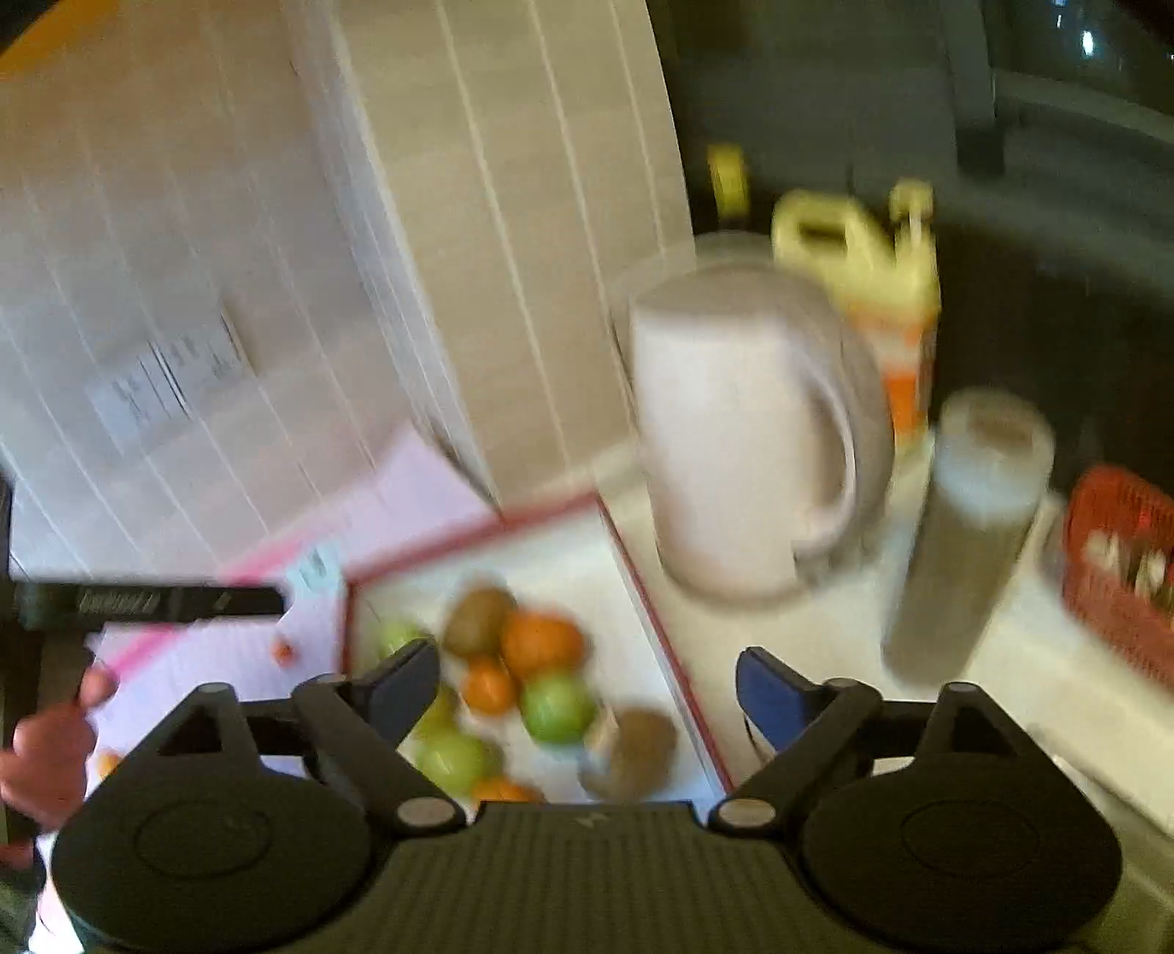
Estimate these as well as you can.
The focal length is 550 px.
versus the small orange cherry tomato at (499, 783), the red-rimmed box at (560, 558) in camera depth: farther
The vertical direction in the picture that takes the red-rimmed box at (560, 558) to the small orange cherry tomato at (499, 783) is down.
